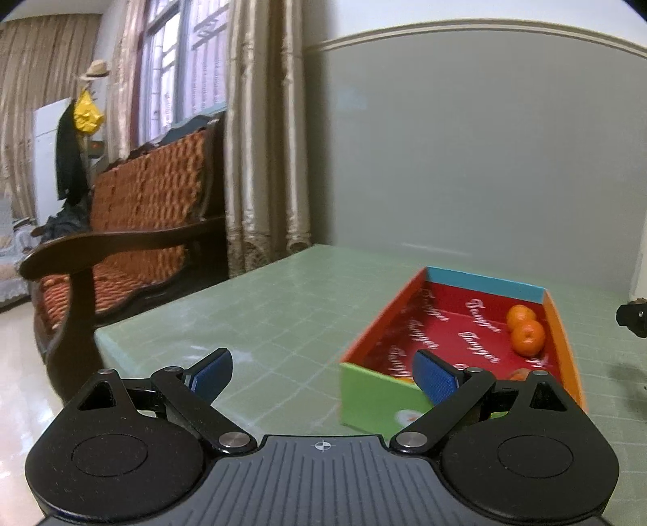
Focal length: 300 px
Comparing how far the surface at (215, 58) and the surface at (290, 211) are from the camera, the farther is the surface at (215, 58).
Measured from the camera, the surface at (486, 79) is four hundred forty-six millimetres away.
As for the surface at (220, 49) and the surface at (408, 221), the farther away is the surface at (220, 49).
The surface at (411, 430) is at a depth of sixty-four millimetres.
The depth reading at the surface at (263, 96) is six hundred sixteen millimetres.
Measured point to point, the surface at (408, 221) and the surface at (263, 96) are four hundred fifty-four millimetres apart.
